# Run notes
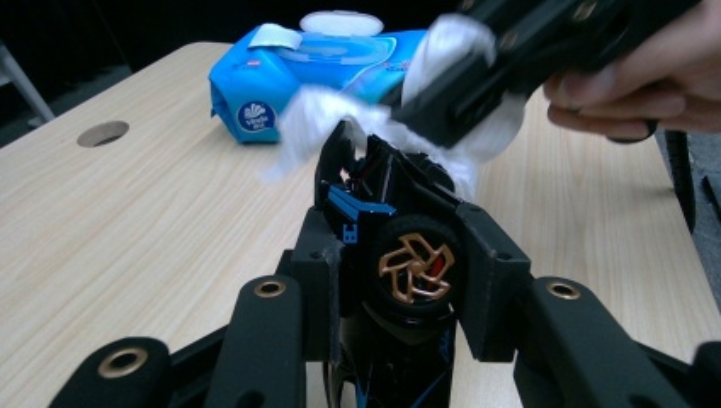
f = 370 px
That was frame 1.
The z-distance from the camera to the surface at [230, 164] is 330 mm.
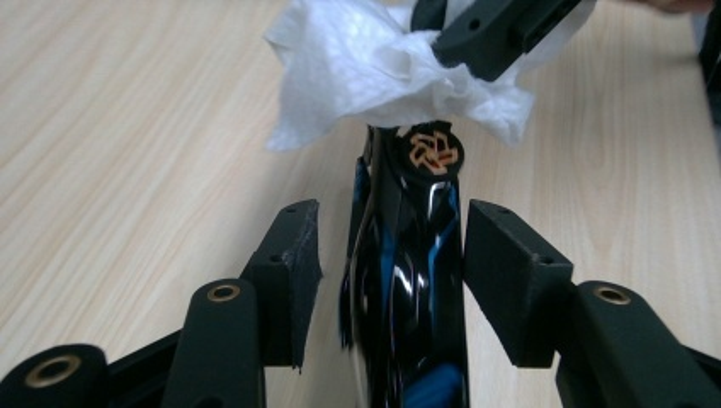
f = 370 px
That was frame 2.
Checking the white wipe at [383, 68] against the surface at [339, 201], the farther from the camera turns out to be the surface at [339, 201].
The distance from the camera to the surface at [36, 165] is 186 mm.
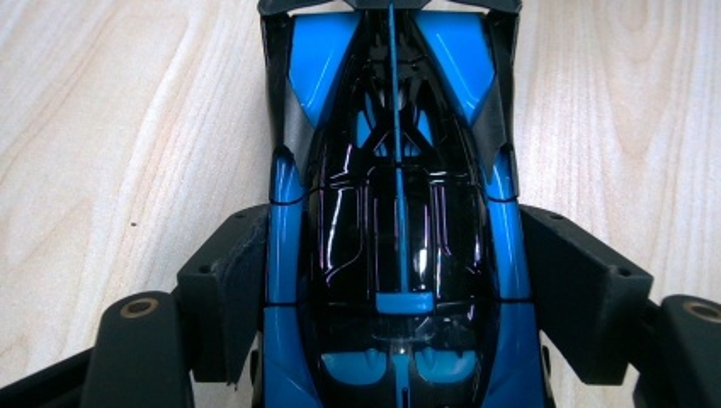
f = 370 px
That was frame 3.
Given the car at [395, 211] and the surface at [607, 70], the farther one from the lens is the surface at [607, 70].
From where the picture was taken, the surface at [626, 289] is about 61 mm away.
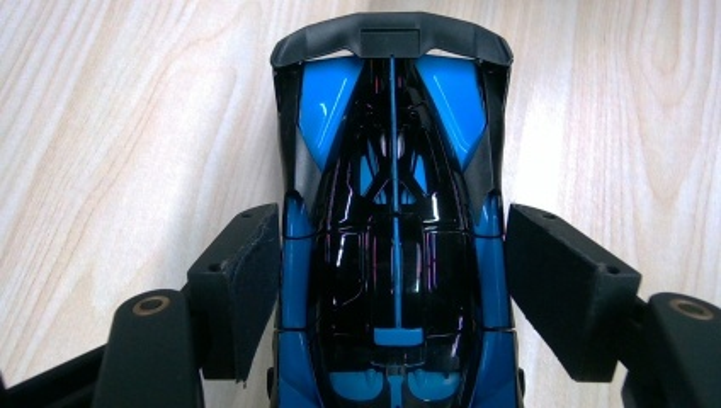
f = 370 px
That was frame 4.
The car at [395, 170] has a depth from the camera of 87 mm.
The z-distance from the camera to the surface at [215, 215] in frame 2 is 179 mm.
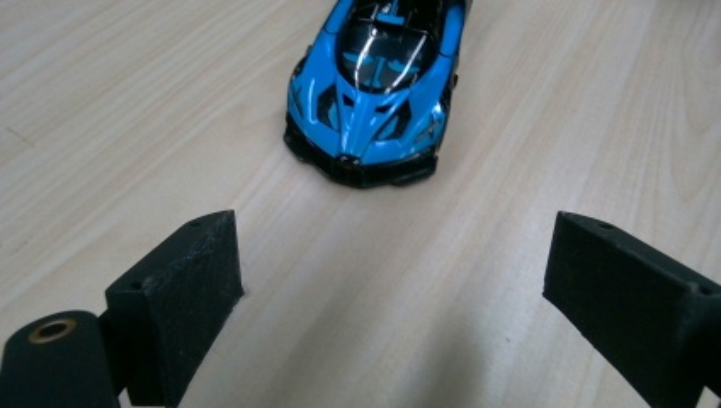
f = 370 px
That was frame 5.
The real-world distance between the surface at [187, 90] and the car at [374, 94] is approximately 96 mm.
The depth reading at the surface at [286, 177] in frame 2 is 190 mm.
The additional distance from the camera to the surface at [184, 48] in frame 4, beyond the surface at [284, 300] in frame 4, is 57 mm.
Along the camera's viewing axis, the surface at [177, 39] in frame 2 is 230 mm out.
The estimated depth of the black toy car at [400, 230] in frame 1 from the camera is 80 mm.
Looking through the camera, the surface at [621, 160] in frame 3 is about 119 mm away.
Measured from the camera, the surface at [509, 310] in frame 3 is 75 mm away.
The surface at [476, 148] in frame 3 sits 84 mm from the camera.
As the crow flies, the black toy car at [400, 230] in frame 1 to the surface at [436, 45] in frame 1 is 76 mm.
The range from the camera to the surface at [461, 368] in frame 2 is 81 mm.
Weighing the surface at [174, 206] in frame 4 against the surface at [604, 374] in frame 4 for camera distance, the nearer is the surface at [604, 374] in frame 4.
